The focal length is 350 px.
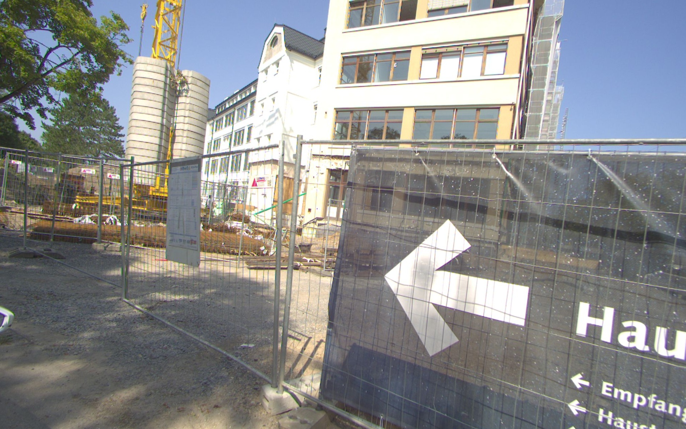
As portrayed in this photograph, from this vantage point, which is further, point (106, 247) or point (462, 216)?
point (106, 247)

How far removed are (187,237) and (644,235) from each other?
12.0 feet

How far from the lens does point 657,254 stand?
5.48 feet

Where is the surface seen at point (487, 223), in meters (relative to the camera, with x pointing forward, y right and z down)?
(2.11, 0.86, -0.01)

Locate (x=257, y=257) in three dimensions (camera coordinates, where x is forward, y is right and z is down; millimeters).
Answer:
(10588, -2627, 954)

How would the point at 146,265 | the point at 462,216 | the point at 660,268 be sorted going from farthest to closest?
the point at 146,265 > the point at 462,216 > the point at 660,268

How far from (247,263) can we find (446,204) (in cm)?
732

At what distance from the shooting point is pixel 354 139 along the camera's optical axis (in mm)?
2317

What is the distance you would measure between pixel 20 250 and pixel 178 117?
10.2m

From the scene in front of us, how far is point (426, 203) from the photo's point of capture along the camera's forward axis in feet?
7.54

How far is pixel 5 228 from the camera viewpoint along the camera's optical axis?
9328 millimetres

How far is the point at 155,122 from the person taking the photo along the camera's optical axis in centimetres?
1461

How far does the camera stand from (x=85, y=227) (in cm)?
990

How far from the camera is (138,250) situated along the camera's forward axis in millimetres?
8927

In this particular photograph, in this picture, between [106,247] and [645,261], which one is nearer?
[645,261]

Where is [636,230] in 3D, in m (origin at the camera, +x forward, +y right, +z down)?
(1.77, 1.47, 0.03)

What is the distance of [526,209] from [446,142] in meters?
0.57

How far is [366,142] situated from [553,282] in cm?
132

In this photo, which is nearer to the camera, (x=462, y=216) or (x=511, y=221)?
(x=511, y=221)

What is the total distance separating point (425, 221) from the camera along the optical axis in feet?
7.46

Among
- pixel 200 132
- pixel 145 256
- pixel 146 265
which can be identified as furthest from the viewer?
pixel 200 132

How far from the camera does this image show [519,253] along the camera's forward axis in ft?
6.62

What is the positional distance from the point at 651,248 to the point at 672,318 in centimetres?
32
